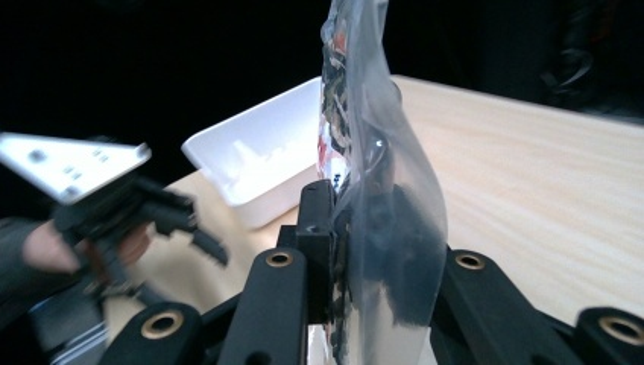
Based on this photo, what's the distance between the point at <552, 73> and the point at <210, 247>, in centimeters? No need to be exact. around 155 centimeters
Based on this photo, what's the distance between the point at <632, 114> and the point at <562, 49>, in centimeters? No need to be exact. around 44 centimeters
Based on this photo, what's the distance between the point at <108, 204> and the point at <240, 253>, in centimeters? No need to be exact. around 15 centimeters
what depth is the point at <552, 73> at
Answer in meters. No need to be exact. around 1.33 meters
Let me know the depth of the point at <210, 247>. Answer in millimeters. around 286 millimeters
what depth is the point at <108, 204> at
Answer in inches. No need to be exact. around 11 inches
